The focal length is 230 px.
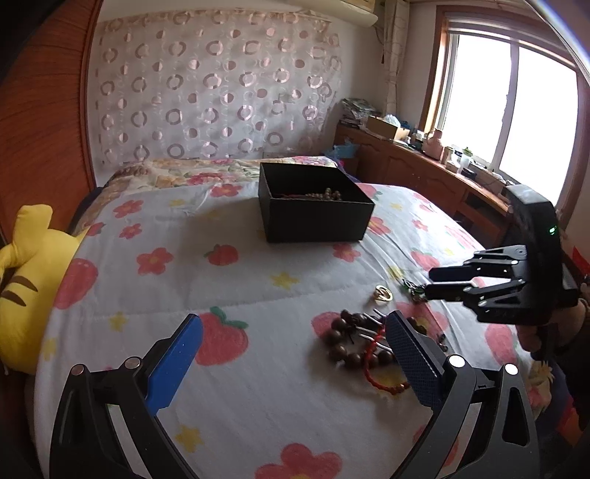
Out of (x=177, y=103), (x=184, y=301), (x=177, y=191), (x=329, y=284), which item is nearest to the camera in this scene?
(x=184, y=301)

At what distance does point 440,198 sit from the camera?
123.4 centimetres

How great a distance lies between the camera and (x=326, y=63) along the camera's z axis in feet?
5.236

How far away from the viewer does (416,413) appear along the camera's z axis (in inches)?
4.84

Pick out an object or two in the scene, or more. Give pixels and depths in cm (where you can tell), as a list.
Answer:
- black box (313,225): 25.9 cm
- ring (383,294)
- wooden cabinet (424,173): 131.7 cm
- yellow plush toy (25,279)
- bead bracelet (341,333)

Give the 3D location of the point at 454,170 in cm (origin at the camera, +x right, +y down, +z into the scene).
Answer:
(107.6, -53.9, 118.1)

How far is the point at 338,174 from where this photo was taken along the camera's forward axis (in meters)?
0.344

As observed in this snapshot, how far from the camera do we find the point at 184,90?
1377mm

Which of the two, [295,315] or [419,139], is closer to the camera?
[295,315]

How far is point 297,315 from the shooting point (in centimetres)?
19.0

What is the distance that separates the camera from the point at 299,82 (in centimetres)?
166.4

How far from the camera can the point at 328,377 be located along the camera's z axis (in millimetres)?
148

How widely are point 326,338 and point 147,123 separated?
2.128m

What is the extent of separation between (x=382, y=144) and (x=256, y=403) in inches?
76.03

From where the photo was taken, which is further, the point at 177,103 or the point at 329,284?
the point at 177,103

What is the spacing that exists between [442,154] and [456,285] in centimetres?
171.8

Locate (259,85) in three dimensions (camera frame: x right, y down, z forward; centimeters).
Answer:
(-31.0, -144.9, 159.0)

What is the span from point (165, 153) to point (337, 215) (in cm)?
202.3
